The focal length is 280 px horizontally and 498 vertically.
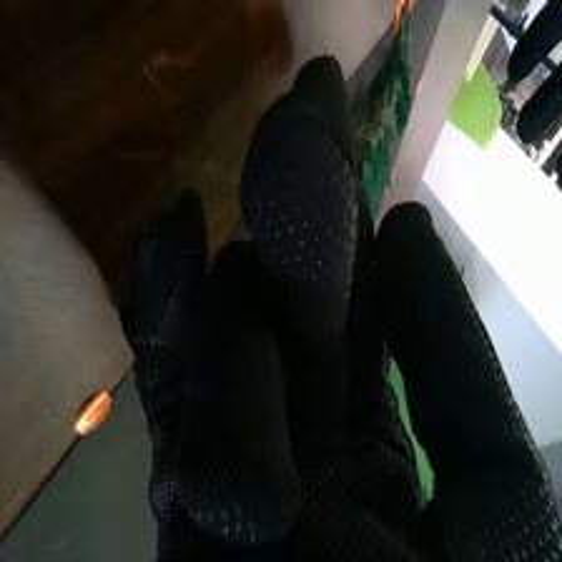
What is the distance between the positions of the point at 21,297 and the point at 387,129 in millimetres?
226

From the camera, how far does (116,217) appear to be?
88 mm

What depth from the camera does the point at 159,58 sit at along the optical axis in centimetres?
7.8

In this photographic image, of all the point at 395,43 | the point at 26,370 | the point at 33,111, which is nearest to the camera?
the point at 33,111

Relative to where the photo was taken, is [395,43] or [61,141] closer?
[61,141]

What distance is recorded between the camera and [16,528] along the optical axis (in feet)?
0.365

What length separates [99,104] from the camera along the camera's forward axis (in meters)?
0.071

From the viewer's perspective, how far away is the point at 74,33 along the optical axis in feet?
0.201

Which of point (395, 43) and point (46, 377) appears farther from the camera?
point (395, 43)

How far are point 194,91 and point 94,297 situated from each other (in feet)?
0.168

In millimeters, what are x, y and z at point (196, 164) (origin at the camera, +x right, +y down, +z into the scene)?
(-32, -24, 105)

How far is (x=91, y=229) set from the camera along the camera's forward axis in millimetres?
84

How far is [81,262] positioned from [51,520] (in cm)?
8.6

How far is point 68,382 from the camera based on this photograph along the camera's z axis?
0.101 meters

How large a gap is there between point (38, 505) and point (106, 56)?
11.2cm

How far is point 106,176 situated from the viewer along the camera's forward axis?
8.0cm

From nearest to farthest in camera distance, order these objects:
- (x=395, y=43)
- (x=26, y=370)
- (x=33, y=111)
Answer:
(x=33, y=111)
(x=26, y=370)
(x=395, y=43)

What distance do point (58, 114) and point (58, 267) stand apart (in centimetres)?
2.8

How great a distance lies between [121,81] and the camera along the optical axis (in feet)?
0.239

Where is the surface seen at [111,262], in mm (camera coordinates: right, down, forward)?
(-57, -3, 94)

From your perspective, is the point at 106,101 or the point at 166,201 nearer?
the point at 106,101

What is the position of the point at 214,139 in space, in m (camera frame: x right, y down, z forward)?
(-0.026, -0.030, 0.107)
